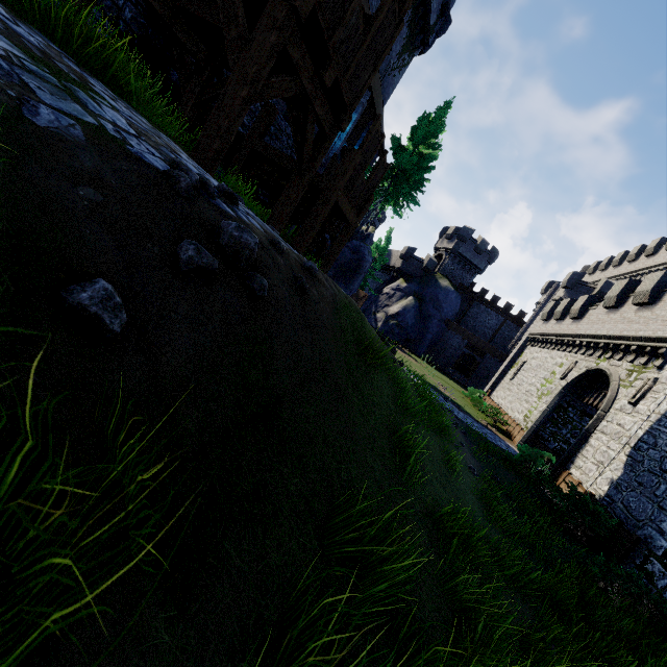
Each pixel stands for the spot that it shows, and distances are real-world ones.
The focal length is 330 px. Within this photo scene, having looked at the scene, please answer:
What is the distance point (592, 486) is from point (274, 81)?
1803 cm

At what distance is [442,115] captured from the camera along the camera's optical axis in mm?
26078

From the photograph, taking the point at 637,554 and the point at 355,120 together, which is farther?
the point at 355,120

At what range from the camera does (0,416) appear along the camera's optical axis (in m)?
0.96

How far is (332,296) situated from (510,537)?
7.16 m

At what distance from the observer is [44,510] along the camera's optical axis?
74 centimetres

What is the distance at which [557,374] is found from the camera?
23.1 metres

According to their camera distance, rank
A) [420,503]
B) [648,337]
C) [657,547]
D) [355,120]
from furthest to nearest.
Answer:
1. [355,120]
2. [648,337]
3. [657,547]
4. [420,503]

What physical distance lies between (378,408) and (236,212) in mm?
2935

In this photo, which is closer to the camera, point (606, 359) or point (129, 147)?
point (129, 147)

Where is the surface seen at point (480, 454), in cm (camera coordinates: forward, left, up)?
(1338, -592, -487)

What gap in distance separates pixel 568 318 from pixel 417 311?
1708 cm

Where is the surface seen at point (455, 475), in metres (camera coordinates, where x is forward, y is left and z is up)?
(7.42, -2.73, -3.17)

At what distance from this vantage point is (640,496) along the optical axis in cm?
1174

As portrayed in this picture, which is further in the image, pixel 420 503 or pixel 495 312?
pixel 495 312

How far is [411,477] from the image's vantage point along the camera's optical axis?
4355 mm

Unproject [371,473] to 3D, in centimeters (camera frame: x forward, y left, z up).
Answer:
(333, -38, -140)

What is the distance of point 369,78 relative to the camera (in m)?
7.58

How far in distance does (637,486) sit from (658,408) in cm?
353

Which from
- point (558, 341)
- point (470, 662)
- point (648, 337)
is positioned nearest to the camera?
point (470, 662)

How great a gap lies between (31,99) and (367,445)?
3566 mm

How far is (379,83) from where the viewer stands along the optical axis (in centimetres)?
2523

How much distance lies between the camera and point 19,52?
204cm
